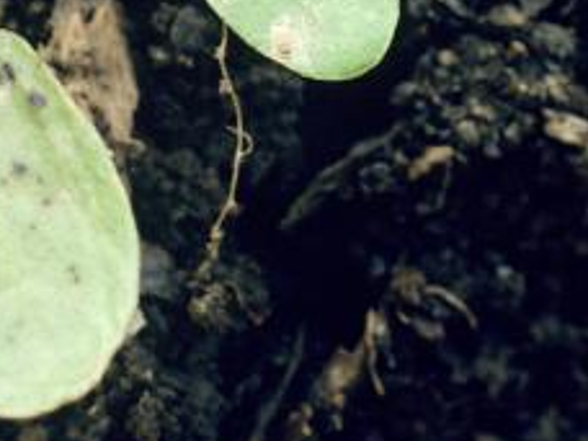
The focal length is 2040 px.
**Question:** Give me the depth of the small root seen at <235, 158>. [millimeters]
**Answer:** Around 125 millimeters.

